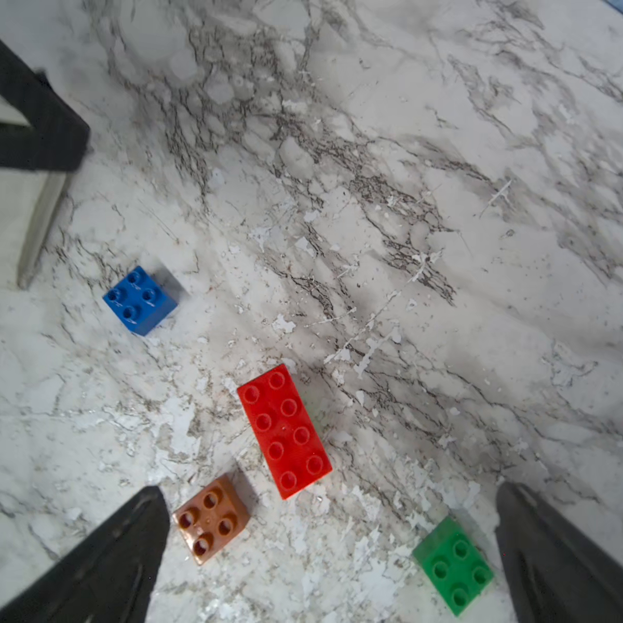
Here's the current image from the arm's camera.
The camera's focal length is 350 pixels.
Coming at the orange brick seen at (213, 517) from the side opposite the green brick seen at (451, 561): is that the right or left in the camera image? left
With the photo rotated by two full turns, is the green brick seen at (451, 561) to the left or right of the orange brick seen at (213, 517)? right
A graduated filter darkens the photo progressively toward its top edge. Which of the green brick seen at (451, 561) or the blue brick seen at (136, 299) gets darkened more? the blue brick
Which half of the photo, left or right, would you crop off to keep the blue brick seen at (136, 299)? right
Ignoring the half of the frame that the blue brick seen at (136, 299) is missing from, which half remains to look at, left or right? left
